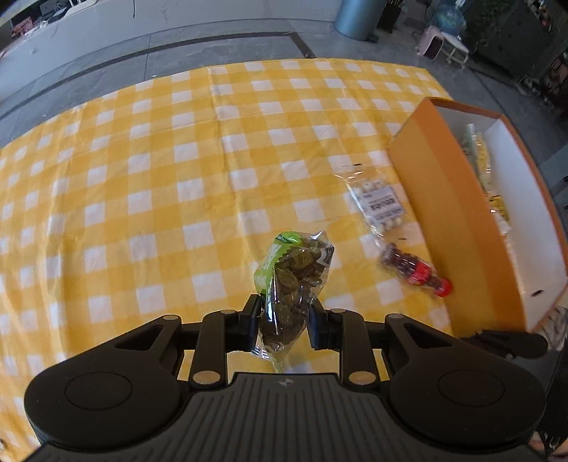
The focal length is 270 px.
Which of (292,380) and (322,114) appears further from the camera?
(322,114)

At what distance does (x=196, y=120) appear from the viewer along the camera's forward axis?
31.4 centimetres

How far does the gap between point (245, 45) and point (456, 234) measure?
1230 mm

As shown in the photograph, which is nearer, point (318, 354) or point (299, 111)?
point (318, 354)

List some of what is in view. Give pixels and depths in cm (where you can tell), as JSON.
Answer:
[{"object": "matt orange cardboard box", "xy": [458, 227], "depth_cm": 25.0}, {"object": "crinkly clear-plastic raisin bag", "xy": [289, 281]}, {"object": "yellow-and-white checked cloth", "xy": [149, 199], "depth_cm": 26.9}]

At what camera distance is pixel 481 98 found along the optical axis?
1293 millimetres

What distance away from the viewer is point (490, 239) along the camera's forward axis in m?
0.208

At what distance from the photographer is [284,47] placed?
1.037 m

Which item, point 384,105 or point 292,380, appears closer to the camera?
point 292,380

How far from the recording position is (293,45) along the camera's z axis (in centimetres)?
105.4

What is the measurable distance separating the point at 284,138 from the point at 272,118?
0.039 meters

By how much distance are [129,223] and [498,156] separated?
1.826 ft

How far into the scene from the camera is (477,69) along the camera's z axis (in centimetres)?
153.1

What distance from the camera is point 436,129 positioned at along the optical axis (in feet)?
0.808

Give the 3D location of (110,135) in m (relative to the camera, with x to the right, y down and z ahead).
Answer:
(-0.241, -0.140, 0.288)

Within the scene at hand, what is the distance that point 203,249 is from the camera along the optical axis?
0.855 ft

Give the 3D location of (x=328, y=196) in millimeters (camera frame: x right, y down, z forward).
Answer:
(50, -48, 304)

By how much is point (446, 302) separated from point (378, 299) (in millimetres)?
103
